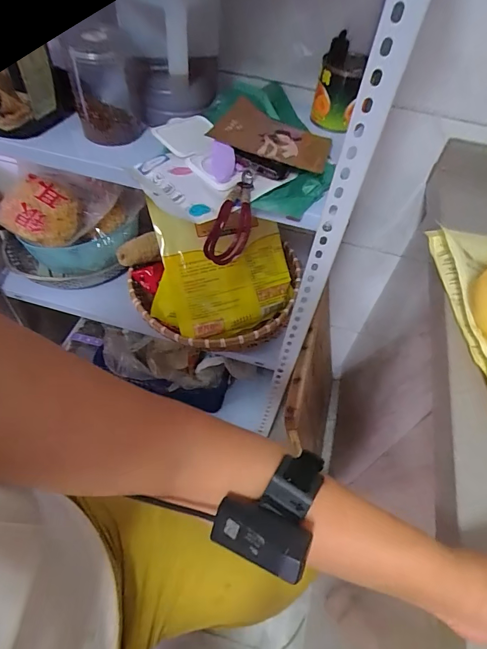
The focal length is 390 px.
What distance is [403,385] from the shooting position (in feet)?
2.126

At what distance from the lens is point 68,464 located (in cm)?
26.7

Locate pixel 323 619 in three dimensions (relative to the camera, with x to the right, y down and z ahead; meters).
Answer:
(0.183, 0.677, 0.892)

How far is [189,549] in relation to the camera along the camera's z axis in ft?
1.566

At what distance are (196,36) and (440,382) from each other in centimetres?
62.5

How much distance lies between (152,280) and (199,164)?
317 mm

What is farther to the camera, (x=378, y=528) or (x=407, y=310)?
(x=407, y=310)

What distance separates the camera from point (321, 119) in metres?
0.624

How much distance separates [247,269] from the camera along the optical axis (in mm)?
731

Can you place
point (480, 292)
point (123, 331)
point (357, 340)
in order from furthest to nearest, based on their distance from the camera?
1. point (357, 340)
2. point (123, 331)
3. point (480, 292)

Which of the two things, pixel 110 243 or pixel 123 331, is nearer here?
pixel 110 243

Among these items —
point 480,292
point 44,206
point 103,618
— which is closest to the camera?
point 103,618

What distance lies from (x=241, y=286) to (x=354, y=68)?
0.376 m

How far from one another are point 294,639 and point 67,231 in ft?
3.329

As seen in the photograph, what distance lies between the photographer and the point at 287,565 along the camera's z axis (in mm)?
254

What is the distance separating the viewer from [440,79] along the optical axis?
1.871 ft

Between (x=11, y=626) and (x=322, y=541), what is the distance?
0.794 feet

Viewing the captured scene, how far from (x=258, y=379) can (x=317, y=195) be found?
0.614m

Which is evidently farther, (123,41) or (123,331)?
(123,331)

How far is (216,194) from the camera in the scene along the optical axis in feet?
1.625

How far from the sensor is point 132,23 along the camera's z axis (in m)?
0.489

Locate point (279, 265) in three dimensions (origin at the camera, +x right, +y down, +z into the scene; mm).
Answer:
(71, -117, 771)

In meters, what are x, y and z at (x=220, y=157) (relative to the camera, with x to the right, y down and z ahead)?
(-0.029, -0.219, 0.507)
